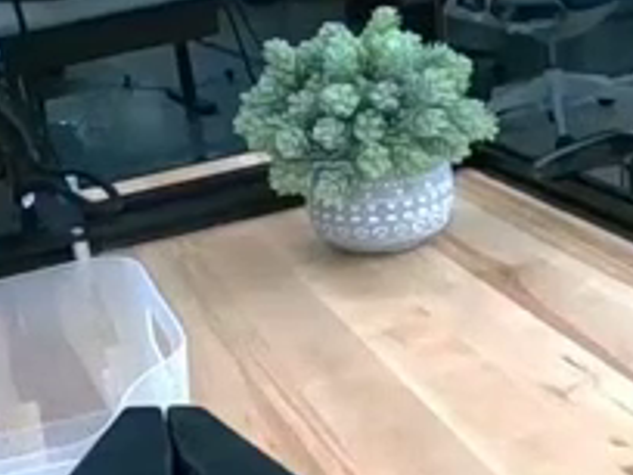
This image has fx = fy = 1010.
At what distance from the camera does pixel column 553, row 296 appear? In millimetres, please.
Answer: 577 millimeters.
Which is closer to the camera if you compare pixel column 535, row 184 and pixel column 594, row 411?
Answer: Pixel column 594, row 411.
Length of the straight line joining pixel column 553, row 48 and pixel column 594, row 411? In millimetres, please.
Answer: 3533 millimeters.
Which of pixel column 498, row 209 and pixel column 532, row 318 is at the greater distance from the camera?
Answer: Pixel column 498, row 209.
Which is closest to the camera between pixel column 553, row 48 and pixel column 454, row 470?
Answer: Pixel column 454, row 470.
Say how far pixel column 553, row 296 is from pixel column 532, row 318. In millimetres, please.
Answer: 29 millimeters.
